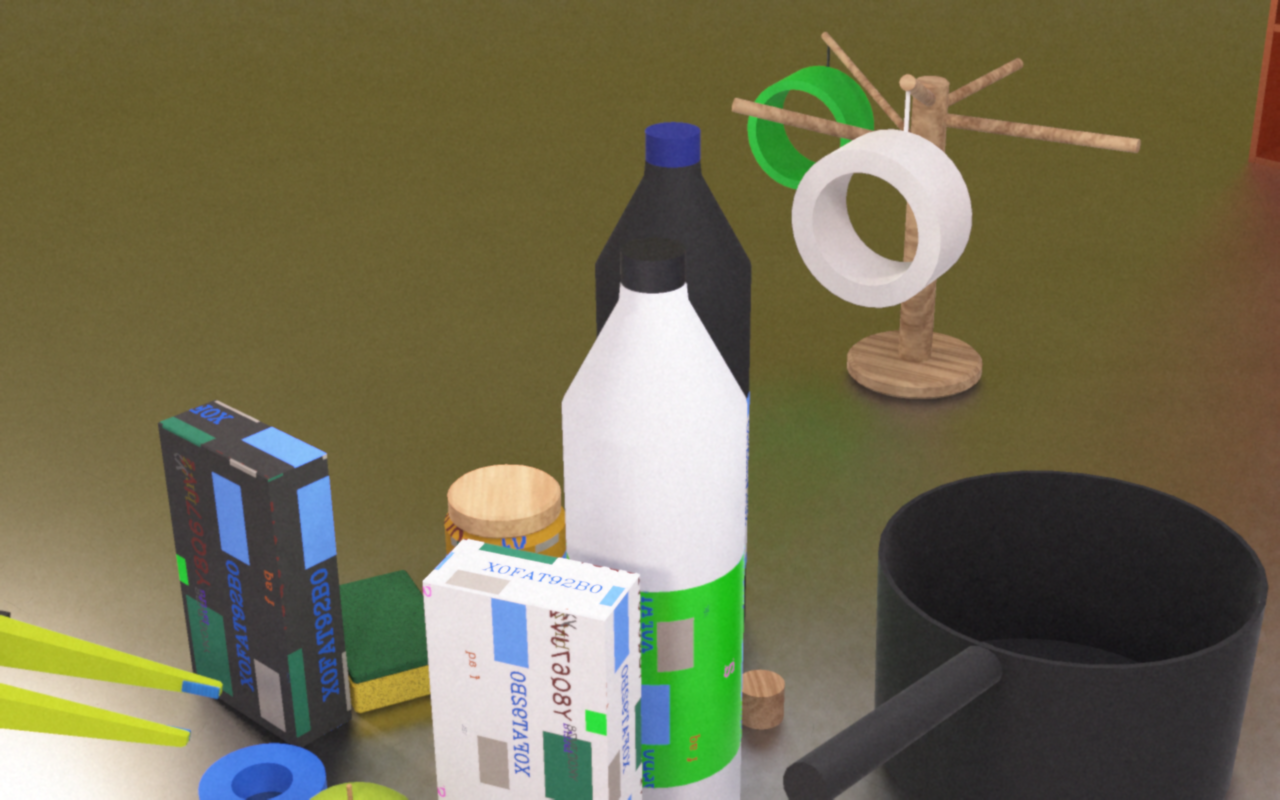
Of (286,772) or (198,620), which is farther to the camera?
(198,620)

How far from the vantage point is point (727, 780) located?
0.94 m

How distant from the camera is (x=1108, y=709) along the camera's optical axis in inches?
34.84

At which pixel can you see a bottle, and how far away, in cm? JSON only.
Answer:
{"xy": [667, 515], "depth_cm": 84.6}

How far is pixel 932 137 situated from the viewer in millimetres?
1347

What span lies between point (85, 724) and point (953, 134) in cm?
137.0

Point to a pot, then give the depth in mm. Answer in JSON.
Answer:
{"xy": [1062, 604], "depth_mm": 1083}

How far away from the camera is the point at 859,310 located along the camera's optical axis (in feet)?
5.10

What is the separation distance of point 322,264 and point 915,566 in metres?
0.79

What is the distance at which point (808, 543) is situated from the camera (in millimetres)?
1207

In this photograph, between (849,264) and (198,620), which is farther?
(849,264)

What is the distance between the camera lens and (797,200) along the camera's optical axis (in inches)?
47.06

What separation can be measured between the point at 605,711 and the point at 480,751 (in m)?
0.07

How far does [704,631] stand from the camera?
88.2cm

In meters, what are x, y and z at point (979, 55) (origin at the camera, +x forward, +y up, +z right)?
(2.268, 0.427, 0.421)

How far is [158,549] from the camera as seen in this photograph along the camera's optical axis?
3.964ft

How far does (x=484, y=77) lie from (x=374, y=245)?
55.9 centimetres

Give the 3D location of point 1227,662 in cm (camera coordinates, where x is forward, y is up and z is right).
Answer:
(89.9, -12.9, 28.9)

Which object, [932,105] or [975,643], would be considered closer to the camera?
[975,643]
